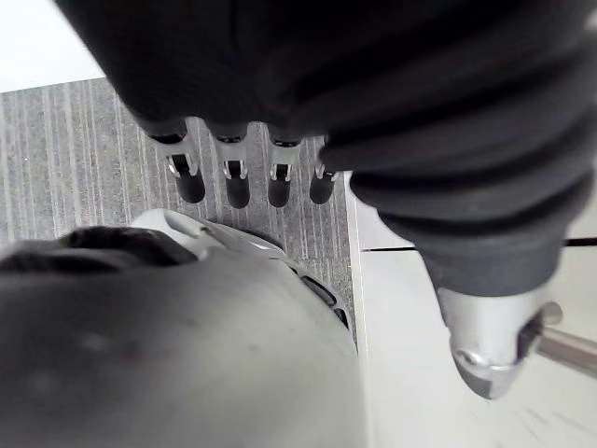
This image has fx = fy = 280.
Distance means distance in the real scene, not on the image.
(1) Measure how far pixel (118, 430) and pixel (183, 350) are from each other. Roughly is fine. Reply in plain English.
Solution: I get 31 millimeters.
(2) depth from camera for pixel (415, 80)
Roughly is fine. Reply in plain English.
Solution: Around 52 millimeters.
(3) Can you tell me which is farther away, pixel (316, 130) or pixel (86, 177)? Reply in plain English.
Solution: pixel (86, 177)
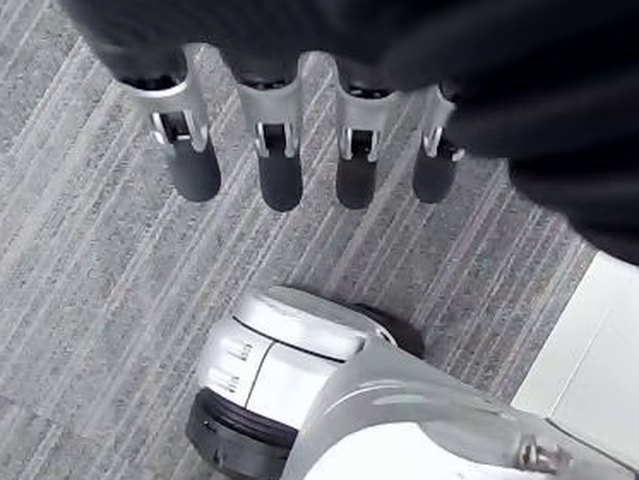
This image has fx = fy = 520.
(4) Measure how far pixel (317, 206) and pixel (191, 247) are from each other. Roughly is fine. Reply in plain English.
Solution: I get 147 millimeters.
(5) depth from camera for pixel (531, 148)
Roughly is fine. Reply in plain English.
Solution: Around 68 millimeters.
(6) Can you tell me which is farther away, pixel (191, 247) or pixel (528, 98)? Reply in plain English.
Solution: pixel (191, 247)
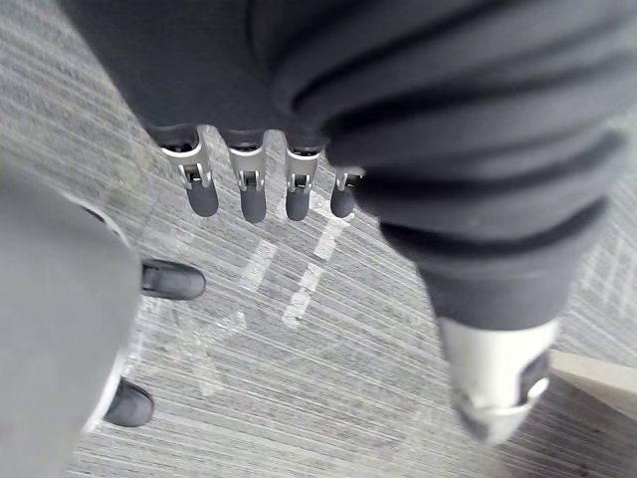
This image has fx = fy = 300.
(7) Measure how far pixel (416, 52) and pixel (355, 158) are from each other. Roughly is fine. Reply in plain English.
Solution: I get 23 millimeters.
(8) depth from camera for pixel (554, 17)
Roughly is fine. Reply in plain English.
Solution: Around 37 millimeters.
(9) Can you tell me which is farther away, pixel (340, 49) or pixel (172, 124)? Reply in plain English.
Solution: pixel (172, 124)
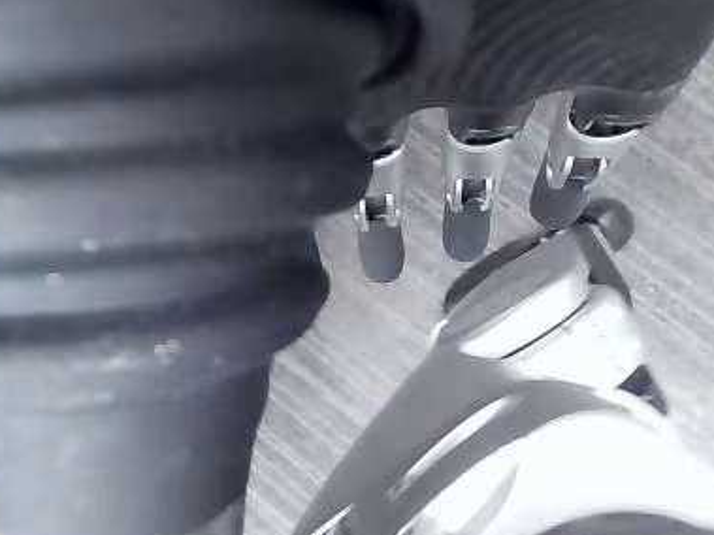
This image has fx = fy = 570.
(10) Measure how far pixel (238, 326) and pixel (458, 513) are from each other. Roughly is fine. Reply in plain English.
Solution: I get 86 millimeters.
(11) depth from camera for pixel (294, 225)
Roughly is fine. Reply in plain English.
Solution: Around 58 millimeters.
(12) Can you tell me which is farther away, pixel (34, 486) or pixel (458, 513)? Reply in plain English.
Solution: pixel (458, 513)
